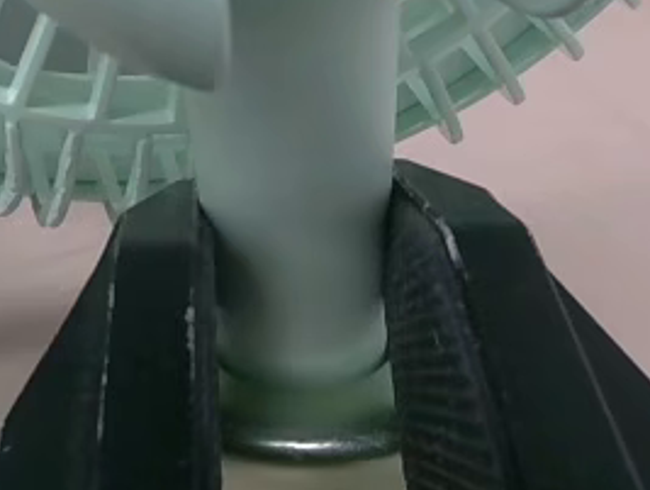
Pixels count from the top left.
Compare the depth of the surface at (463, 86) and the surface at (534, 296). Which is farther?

For the surface at (463, 86) versus the surface at (534, 296), the deeper object is the surface at (463, 86).

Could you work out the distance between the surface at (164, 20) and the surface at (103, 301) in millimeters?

From the surface at (164, 20) to the surface at (103, 301) it is 24 millimetres.

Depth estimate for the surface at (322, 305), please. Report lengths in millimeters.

From the lens, the surface at (322, 305) is about 89 millimetres away.

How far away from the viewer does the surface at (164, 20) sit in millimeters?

The range from the camera to the surface at (164, 20) is 55 millimetres.

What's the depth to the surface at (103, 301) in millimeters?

The distance between the camera and the surface at (103, 301) comes out to 70 millimetres.

